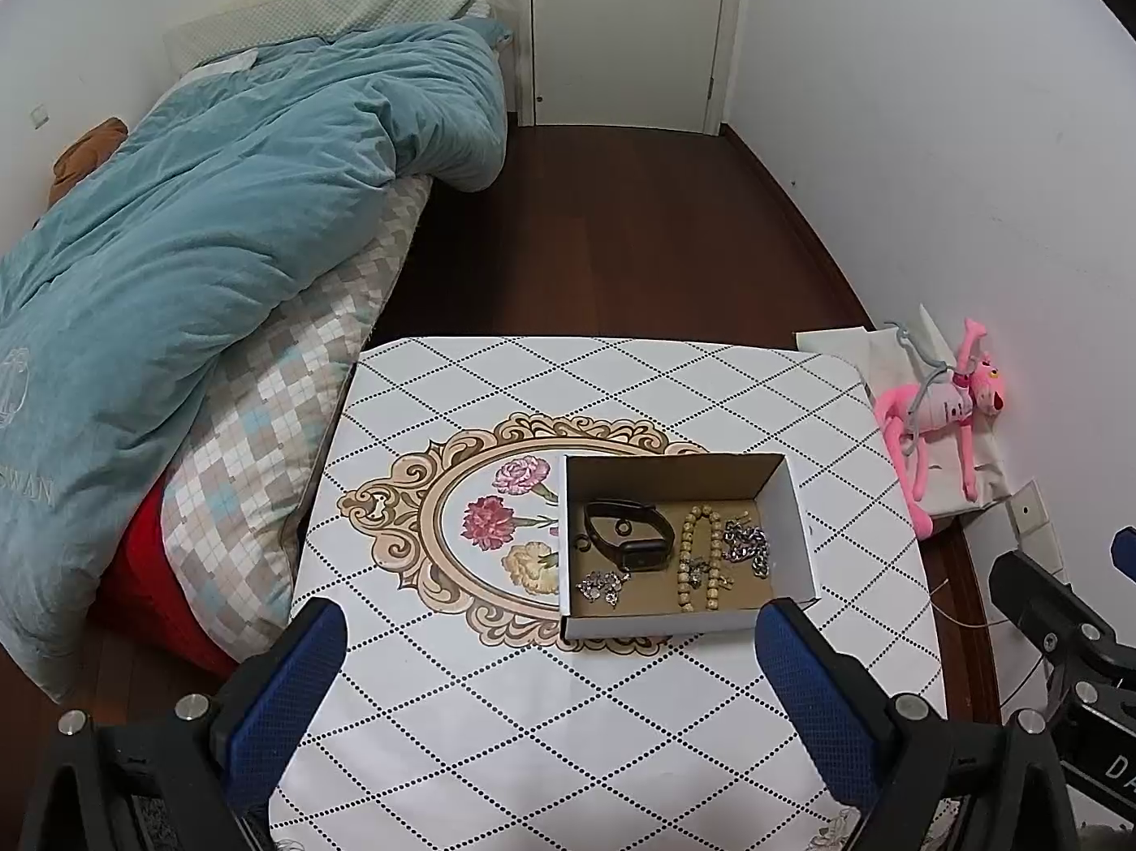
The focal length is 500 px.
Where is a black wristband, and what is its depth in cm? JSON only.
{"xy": [640, 554], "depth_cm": 35.6}
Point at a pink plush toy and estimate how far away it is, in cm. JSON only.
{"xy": [974, 389], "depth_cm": 64.7}
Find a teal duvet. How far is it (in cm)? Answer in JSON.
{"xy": [229, 177], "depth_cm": 42.5}
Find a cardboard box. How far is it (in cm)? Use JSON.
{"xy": [757, 484], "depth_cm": 39.0}
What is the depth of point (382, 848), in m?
0.261
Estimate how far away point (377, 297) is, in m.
0.594
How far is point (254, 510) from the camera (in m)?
0.391
